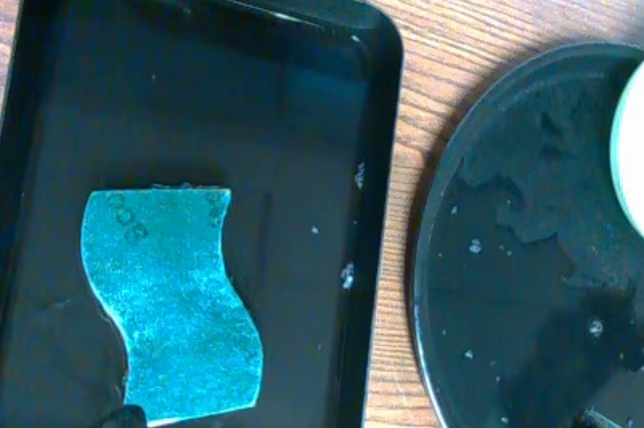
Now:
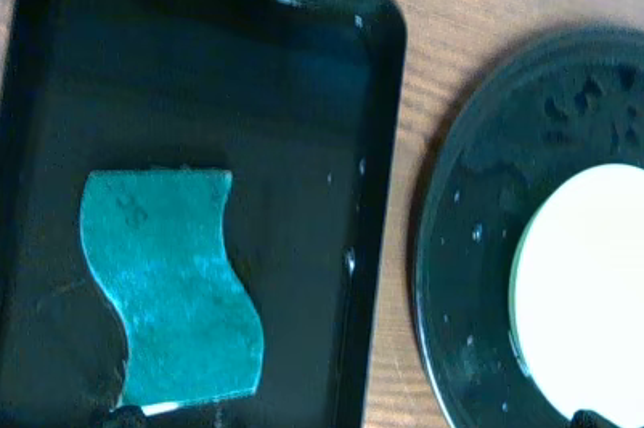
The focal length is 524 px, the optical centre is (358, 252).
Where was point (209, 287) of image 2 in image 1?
[208, 303]
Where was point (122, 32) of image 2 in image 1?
[123, 52]
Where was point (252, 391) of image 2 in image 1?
[251, 405]
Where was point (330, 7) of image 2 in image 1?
[327, 25]
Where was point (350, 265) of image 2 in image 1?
[349, 280]
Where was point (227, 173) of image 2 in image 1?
[226, 191]
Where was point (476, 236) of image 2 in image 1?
[473, 250]
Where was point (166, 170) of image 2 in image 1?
[165, 187]
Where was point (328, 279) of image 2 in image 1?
[327, 293]
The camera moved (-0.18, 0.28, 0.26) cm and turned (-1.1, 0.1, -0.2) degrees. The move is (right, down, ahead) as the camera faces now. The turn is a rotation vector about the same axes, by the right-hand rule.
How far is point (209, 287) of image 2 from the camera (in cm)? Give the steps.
In image 1: (208, 303)
Lens distortion: small
With the camera's turn undone = (208, 303) rotated by (1.1, -0.1, 0.2) degrees = (207, 292)
Shift in y = 292 - 287 = 5 px, too small to triangulate
Depth: about 28.1 cm
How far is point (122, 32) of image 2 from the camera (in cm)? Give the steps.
In image 1: (123, 52)
Lens distortion: small
With the camera's turn undone = (123, 52) rotated by (1.1, -0.1, 0.2) degrees = (121, 39)
Shift in y = 39 - 32 = 7 px, too small to triangulate
Depth: about 27.1 cm
